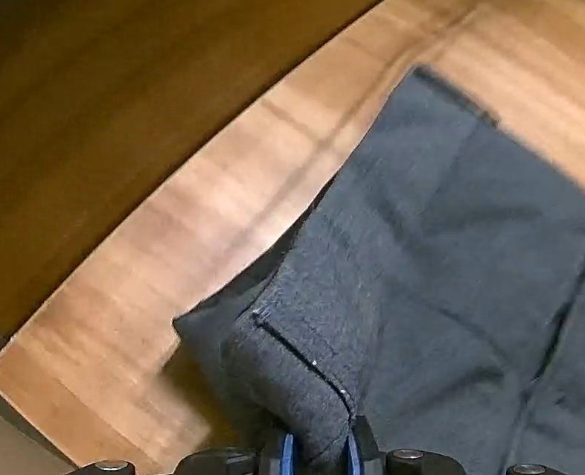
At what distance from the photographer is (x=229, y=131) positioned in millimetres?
265

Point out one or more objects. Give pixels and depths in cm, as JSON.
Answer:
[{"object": "table", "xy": [192, 250], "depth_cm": 23.0}, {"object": "raised wooden ledge", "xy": [118, 21], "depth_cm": 15.5}]

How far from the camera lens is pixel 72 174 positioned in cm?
18.3

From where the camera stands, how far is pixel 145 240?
0.229 meters

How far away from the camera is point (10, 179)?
0.502 ft

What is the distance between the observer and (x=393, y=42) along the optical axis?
32.4 centimetres

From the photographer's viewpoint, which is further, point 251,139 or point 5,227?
point 251,139

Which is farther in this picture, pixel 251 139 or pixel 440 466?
pixel 251 139

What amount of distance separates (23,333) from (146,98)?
0.103m

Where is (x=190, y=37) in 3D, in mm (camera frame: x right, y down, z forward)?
(-38, -75, 196)

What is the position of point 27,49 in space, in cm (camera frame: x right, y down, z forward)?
(-7.1, -5.1, 13.0)

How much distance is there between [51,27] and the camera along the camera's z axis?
0.132 meters

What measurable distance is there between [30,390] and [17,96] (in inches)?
4.43

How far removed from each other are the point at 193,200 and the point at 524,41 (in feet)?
0.883

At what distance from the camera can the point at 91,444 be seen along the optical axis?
7.20 inches

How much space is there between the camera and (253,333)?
128 millimetres

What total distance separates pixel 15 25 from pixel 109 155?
0.079m

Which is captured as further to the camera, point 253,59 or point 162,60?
point 253,59
